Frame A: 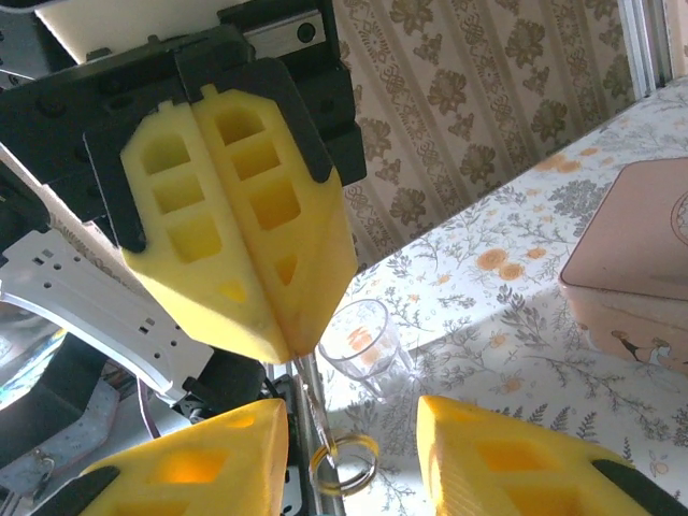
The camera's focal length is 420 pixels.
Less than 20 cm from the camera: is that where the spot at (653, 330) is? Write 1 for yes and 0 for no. 0
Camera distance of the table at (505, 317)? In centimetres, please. about 46.3 cm
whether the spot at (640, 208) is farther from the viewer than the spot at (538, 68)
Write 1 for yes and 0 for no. 0
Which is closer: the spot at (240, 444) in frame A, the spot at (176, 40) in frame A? the spot at (240, 444) in frame A
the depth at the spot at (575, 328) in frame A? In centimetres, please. about 40.7 cm
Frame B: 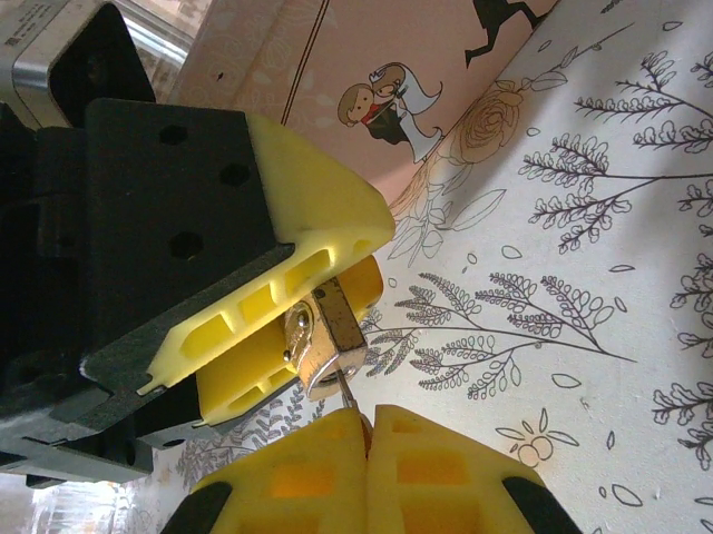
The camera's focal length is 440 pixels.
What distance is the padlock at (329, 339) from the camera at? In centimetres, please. about 9.5 cm
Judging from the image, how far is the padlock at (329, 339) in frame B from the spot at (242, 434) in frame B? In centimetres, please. about 14.0 cm
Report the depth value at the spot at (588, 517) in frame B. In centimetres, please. about 8.4 cm
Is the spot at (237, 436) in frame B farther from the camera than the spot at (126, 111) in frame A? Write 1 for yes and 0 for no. 1
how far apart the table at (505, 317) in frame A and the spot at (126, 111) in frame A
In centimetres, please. about 43.9 cm
